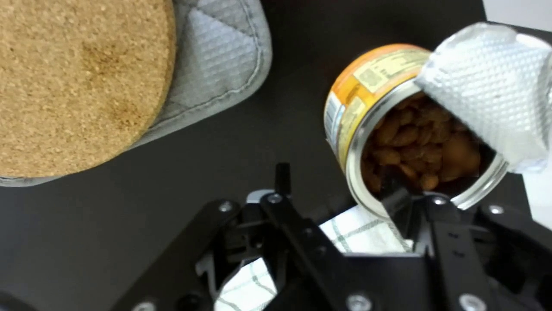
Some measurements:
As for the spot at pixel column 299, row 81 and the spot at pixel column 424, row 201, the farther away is the spot at pixel column 299, row 81.
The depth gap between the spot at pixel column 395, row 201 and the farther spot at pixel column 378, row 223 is 0.07 meters.
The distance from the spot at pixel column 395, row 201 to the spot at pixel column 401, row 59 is 0.07 meters.
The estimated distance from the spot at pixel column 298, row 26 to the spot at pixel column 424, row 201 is 0.11 meters.
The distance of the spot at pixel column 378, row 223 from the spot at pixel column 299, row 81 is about 0.12 meters.
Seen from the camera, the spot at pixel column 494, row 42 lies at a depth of 0.14 meters.
